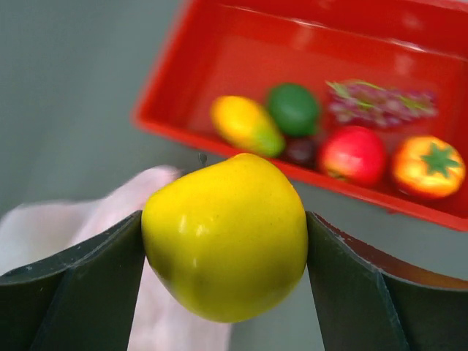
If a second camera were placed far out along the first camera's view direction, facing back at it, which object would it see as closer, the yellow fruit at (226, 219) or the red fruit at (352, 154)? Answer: the red fruit
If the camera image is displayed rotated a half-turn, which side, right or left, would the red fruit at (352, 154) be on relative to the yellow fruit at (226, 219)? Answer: left
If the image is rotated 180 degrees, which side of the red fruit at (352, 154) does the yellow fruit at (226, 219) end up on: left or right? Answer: right
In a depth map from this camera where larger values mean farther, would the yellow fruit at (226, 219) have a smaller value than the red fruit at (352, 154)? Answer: yes
